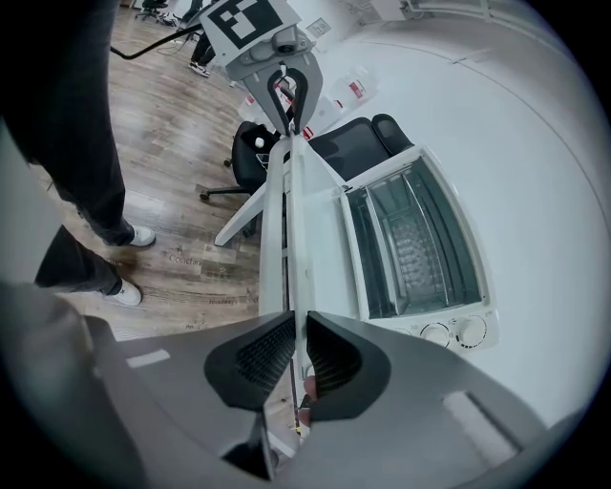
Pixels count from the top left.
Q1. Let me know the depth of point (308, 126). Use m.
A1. Seen from the camera, point (308, 126) lies at a depth of 1.225 metres.

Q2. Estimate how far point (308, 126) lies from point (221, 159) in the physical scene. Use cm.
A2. From point (221, 159) to point (308, 126) it is 89.9 centimetres.

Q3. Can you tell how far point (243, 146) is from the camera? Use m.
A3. Point (243, 146) appears at a camera distance of 0.643 metres.

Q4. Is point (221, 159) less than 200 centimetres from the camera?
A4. yes

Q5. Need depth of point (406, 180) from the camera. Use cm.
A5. In camera coordinates, point (406, 180) has a depth of 31.5 centimetres.

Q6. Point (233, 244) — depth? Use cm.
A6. Seen from the camera, point (233, 244) lies at a depth of 93.0 centimetres.

